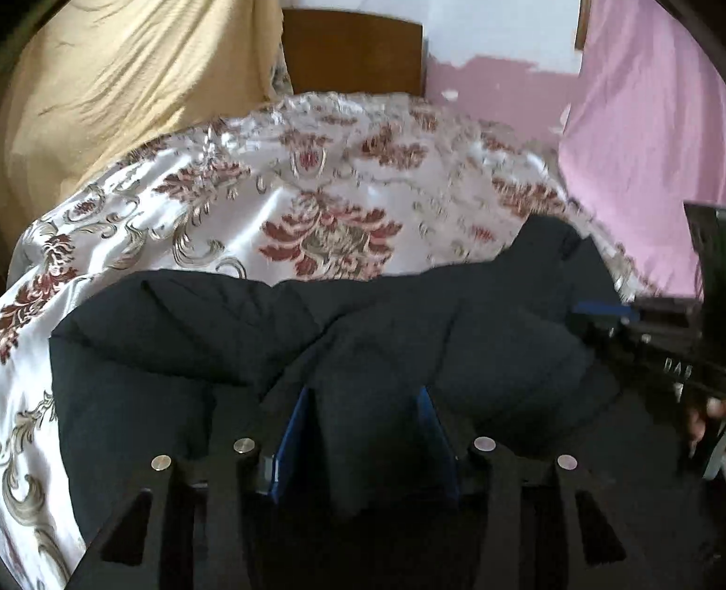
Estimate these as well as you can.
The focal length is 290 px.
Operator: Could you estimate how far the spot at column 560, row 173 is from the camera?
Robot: 53.0 centimetres
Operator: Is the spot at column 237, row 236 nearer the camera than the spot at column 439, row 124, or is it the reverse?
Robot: the spot at column 237, row 236
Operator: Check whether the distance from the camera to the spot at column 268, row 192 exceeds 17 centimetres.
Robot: yep
